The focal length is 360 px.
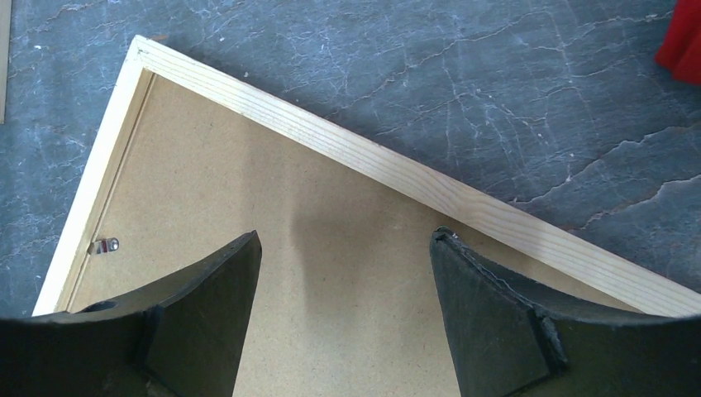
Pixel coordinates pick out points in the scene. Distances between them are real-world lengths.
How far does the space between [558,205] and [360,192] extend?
0.282 feet

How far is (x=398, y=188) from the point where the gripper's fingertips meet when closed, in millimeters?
36

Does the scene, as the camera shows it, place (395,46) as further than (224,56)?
No

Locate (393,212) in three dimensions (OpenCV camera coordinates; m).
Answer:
(0.021, 0.006, 0.167)

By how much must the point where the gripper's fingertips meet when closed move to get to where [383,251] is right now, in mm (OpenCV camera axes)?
(18, 7, 20)

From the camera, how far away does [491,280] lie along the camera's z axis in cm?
9.1

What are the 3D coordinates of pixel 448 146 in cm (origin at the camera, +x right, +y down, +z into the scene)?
(4.5, -2.4, 16.3)

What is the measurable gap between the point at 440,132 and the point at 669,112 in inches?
3.43

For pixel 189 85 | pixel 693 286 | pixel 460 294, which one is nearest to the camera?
pixel 460 294

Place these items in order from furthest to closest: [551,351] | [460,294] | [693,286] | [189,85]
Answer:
[189,85] > [693,286] > [460,294] > [551,351]

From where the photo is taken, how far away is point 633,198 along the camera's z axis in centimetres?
14.2

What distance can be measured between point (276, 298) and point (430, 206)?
0.300ft

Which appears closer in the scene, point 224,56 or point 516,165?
point 516,165

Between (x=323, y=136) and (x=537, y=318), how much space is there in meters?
0.12

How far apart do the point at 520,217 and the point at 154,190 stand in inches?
7.39

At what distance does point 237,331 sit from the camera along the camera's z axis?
0.12m

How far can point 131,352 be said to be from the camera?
0.203ft

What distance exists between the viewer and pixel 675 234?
13.8cm

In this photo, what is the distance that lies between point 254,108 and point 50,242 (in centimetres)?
17.7

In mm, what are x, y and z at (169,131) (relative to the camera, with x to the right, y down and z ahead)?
(-98, -37, 195)

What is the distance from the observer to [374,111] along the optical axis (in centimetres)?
17.2

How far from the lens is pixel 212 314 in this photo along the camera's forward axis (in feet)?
0.32

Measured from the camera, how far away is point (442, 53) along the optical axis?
0.534 ft

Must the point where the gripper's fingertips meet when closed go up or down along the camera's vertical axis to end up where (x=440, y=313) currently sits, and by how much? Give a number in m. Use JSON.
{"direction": "down", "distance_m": 0.035}

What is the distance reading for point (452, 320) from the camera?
12.0 cm

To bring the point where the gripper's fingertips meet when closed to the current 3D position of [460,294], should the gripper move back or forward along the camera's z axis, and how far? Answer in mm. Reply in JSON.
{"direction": "back", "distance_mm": 37}

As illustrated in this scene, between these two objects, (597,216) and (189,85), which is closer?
(597,216)
